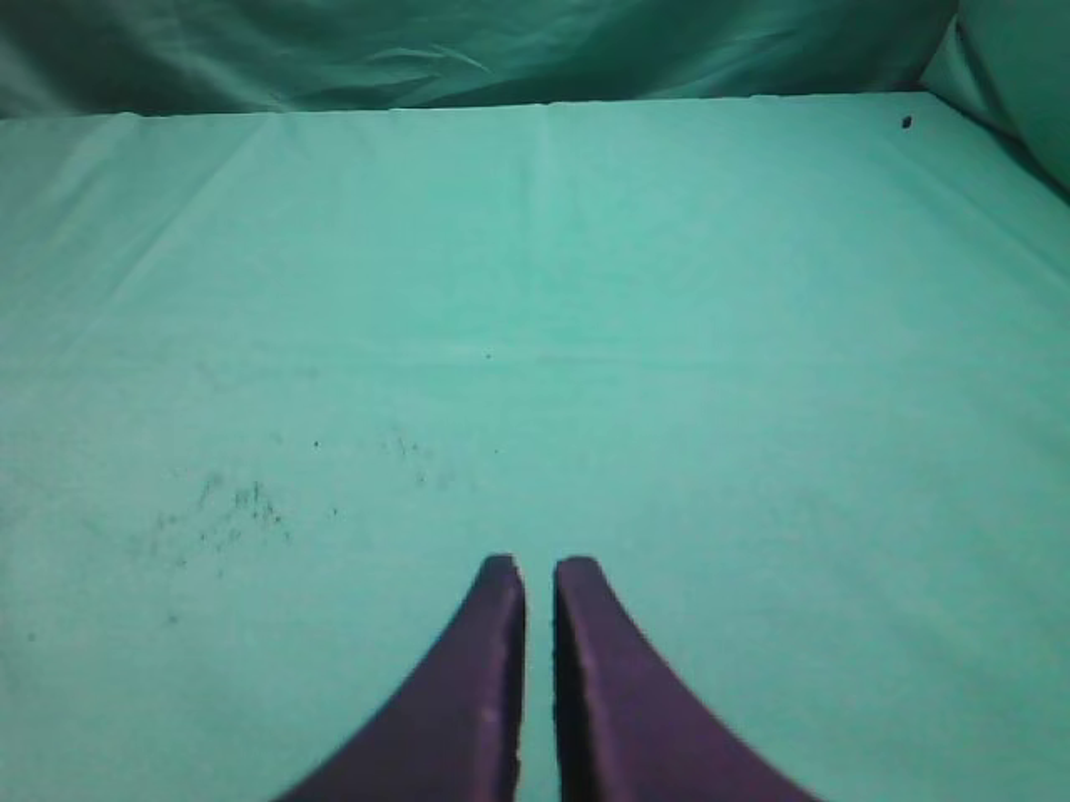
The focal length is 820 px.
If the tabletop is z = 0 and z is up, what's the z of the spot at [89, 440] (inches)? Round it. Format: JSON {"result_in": 0}
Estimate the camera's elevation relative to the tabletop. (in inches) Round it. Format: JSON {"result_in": 9}
